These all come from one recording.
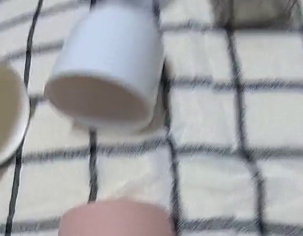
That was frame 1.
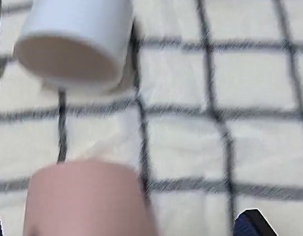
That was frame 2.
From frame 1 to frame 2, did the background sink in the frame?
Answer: No.
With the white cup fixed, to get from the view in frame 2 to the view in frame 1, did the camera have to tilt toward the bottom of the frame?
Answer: No.
